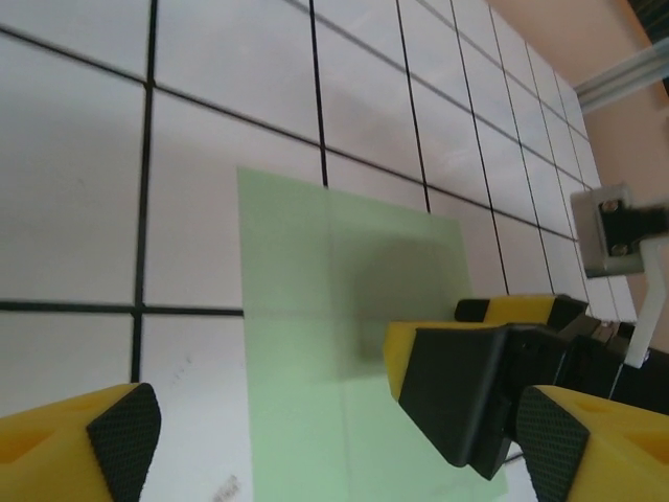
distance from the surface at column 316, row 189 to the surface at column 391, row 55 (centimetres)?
16.2 cm
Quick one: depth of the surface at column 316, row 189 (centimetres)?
23.4 cm
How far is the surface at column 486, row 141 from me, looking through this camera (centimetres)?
40.5 cm
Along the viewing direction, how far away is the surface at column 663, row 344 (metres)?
0.616 m
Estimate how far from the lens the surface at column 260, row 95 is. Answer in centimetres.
22.4 cm
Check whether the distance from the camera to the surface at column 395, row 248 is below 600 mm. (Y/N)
Y
